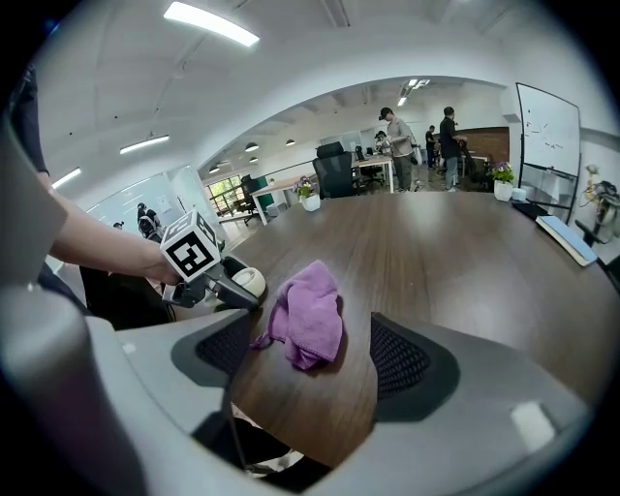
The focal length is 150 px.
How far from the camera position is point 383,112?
1.910 m

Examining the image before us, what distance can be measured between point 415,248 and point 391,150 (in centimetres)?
298.0

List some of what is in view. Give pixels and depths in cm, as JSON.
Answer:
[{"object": "table", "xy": [436, 263], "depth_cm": 22.4}, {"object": "cloth", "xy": [308, 321], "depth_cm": 16.2}]

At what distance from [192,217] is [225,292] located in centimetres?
13.0

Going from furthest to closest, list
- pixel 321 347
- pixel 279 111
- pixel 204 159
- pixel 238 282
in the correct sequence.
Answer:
pixel 204 159
pixel 279 111
pixel 238 282
pixel 321 347

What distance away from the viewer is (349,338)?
17.1 cm

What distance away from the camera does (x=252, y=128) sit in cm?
269.5

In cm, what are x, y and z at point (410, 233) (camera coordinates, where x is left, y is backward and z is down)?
(-24.7, -32.2, -2.0)

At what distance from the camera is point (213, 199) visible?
185.84 inches

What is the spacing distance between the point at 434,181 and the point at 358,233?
413.2cm

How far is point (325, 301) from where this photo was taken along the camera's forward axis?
7.64 inches

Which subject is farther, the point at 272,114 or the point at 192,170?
the point at 192,170

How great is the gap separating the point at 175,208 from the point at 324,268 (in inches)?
210.56

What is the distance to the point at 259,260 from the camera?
0.415 meters

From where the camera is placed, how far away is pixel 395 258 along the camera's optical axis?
271 mm

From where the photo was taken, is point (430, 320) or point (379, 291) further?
point (379, 291)

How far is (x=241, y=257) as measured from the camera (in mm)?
461

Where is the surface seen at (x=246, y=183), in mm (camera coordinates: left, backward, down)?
(1568, -3279, -1436)
